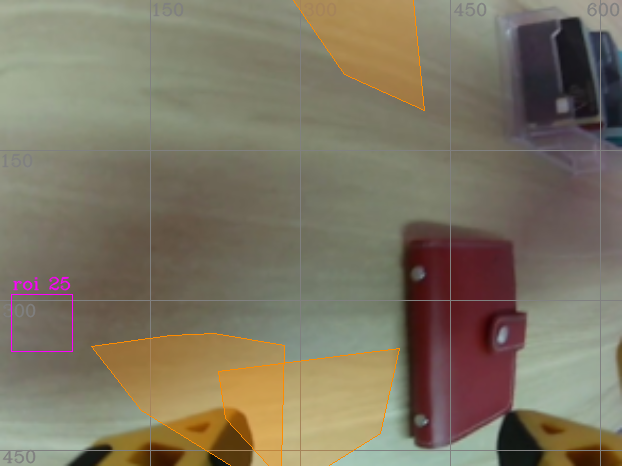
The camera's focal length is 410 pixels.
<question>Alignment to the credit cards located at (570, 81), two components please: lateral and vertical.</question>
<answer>right: 13.8 cm, up: 6.3 cm</answer>
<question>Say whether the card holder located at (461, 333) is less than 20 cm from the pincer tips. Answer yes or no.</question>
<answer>yes</answer>
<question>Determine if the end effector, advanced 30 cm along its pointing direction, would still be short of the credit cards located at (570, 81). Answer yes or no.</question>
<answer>no</answer>
